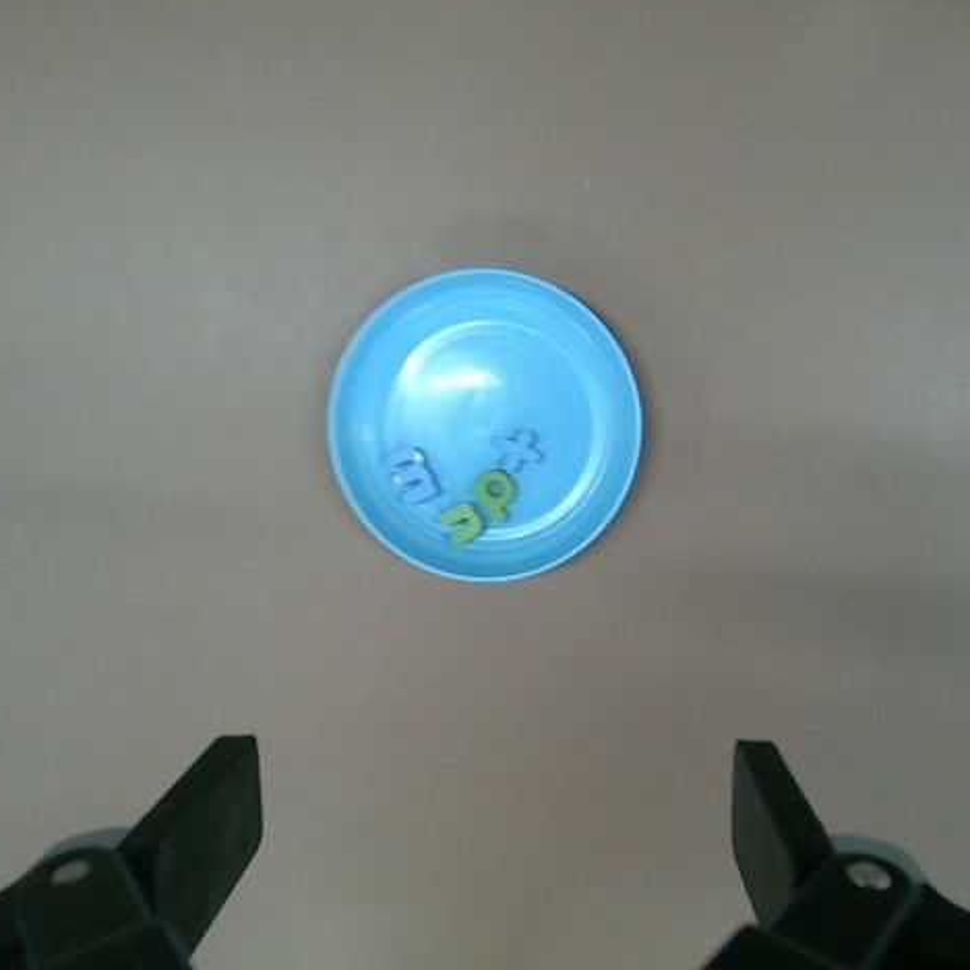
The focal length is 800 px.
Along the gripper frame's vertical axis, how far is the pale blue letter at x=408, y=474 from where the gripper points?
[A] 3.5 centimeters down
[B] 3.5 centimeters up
B
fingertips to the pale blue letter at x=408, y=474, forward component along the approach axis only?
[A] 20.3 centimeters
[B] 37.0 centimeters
B
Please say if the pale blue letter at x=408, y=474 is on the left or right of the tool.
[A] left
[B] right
A
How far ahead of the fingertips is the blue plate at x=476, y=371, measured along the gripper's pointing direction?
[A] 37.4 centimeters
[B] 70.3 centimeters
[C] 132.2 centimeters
A
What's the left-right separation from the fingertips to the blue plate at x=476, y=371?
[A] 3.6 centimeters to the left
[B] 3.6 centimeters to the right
A
